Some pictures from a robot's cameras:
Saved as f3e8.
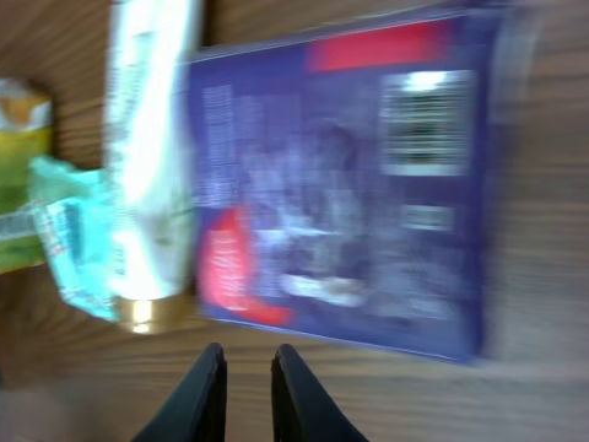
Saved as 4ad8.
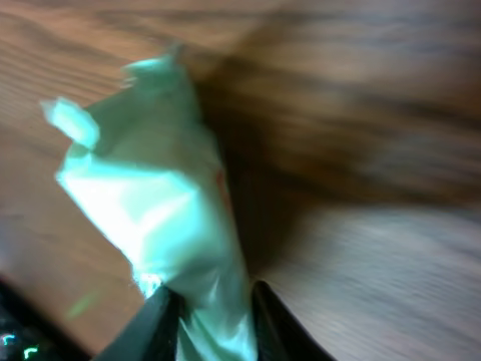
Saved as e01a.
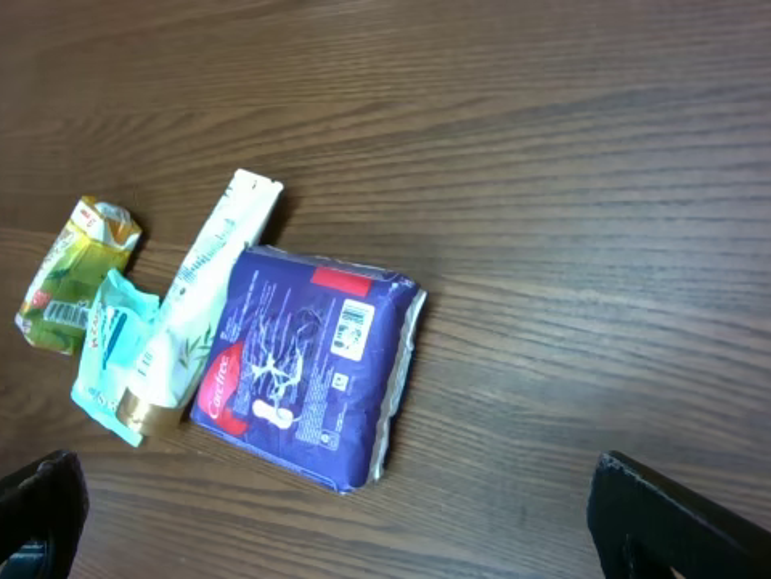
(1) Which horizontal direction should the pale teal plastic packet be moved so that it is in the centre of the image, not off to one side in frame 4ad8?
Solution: right
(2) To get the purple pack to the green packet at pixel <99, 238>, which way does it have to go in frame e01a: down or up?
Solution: up
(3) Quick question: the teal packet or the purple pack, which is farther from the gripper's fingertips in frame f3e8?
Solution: the teal packet
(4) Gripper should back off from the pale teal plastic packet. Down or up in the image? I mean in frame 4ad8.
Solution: down
